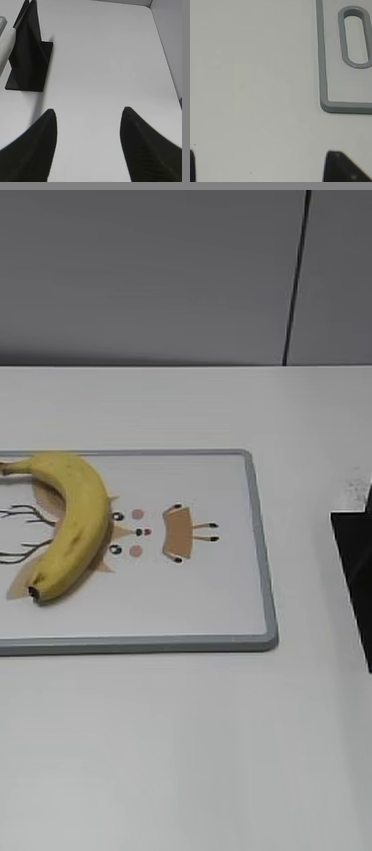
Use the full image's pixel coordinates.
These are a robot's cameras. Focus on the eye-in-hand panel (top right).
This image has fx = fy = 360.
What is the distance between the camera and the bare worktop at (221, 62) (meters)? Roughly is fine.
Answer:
About 0.45 m from the camera.
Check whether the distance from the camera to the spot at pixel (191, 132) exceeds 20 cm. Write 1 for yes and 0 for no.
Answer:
1
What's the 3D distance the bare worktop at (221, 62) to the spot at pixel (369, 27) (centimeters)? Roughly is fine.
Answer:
I get 20 cm.
